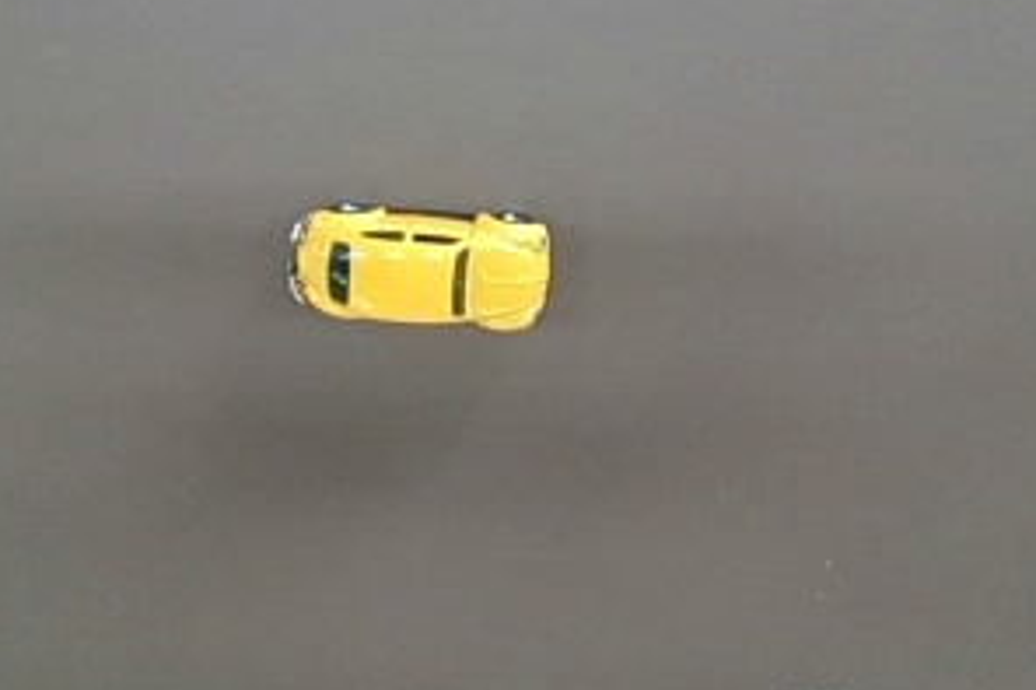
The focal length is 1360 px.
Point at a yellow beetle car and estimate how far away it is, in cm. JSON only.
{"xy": [365, 264], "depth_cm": 55.5}
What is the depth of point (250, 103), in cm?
57.4
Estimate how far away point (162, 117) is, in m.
0.57
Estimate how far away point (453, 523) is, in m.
0.62
